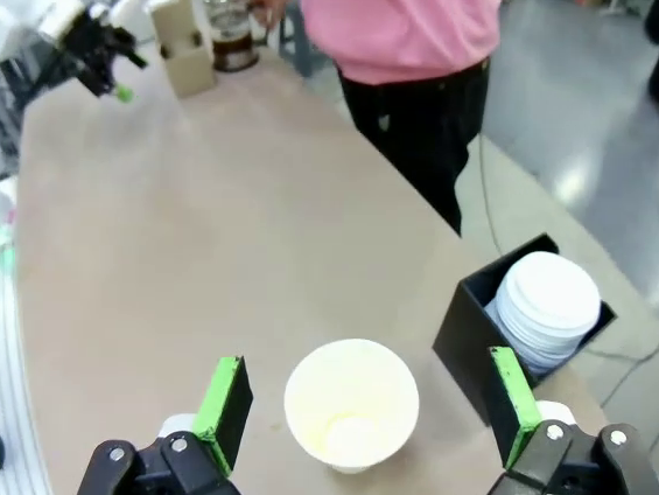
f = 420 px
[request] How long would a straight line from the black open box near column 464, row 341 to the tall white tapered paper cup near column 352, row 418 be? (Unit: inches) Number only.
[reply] 5.5
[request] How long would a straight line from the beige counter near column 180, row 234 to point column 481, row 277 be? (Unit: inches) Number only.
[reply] 16.0
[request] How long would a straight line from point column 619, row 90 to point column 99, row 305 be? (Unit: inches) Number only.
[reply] 123.3
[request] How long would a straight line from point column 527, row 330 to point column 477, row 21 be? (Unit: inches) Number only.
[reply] 19.6
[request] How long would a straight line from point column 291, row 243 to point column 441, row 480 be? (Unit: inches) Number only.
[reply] 13.3
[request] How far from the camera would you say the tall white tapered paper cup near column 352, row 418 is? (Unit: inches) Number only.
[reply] 16.2
